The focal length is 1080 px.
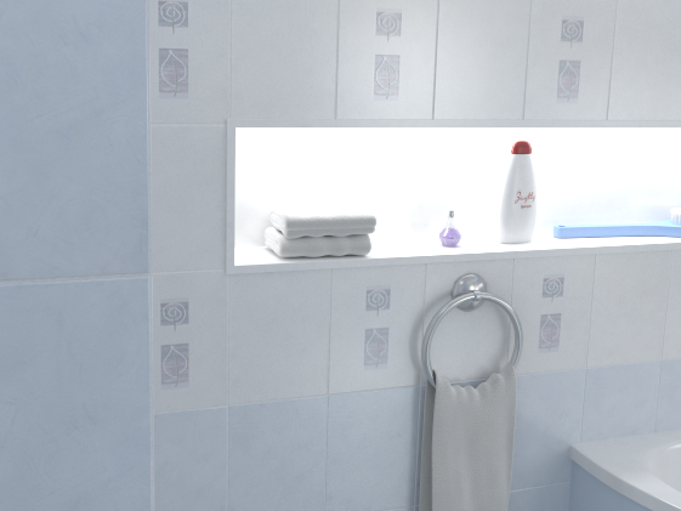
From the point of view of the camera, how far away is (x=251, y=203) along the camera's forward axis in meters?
2.69

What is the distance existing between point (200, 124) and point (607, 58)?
3.54 feet

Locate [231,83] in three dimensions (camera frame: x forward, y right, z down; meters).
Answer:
(2.41, -0.24, -0.38)

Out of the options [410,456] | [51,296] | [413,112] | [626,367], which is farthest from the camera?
[626,367]

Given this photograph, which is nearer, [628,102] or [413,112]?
[413,112]

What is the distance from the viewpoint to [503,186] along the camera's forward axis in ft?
9.27

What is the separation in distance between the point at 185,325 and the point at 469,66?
92 cm

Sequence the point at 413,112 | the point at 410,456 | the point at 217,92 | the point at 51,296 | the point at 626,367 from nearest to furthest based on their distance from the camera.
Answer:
the point at 51,296, the point at 217,92, the point at 413,112, the point at 410,456, the point at 626,367

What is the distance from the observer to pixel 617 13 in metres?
2.74

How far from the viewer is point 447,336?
2749mm

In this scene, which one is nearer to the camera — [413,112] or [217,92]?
[217,92]

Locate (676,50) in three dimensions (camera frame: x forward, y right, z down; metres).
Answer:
(2.83, 0.89, -0.54)

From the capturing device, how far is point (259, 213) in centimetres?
270

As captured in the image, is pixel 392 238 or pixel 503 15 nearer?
pixel 503 15

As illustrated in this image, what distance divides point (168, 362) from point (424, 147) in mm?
882

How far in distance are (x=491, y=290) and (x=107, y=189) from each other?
6.36 ft

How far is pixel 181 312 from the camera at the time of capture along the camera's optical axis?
8.14 feet

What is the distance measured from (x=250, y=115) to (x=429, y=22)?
489mm

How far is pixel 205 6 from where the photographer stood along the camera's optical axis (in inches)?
92.9

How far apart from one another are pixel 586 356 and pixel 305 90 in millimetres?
1095

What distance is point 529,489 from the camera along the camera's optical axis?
2.95 m

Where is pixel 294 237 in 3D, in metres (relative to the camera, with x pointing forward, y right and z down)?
(2.57, -0.11, -0.04)

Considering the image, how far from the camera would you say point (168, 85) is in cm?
236
